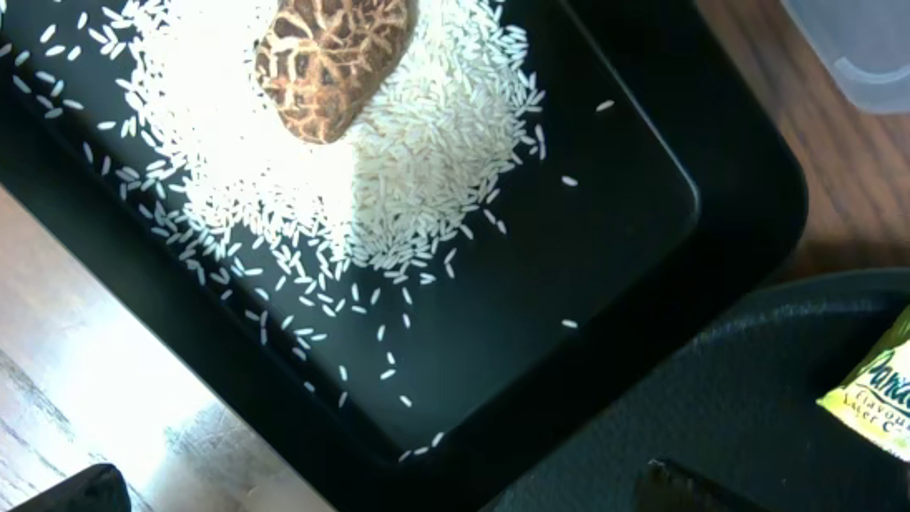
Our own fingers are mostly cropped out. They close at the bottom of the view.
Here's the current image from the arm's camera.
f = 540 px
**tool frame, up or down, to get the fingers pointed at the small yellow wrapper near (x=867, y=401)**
down

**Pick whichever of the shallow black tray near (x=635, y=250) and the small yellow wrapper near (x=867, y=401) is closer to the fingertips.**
the shallow black tray

